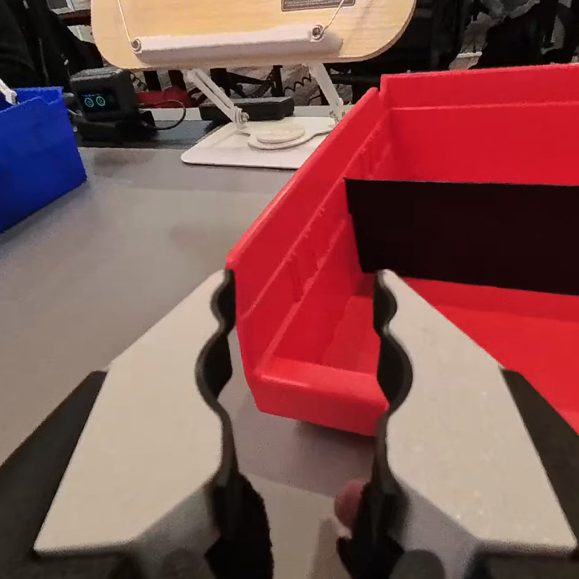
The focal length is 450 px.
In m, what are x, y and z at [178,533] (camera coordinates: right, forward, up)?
(-0.016, 0.065, -0.036)

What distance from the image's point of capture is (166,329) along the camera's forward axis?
0.105 m

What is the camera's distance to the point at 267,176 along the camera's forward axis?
513mm

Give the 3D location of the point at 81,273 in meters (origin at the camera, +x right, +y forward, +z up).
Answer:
(-0.177, 0.400, 0.011)

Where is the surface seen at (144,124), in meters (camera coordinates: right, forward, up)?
(-0.208, 0.693, 0.237)

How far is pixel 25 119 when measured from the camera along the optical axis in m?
0.493

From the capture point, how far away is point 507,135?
364 millimetres

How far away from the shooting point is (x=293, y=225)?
23.2cm

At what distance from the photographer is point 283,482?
0.211 metres

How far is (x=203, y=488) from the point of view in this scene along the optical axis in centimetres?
6.8

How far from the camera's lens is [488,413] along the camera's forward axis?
0.260 feet

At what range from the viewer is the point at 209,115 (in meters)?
0.691
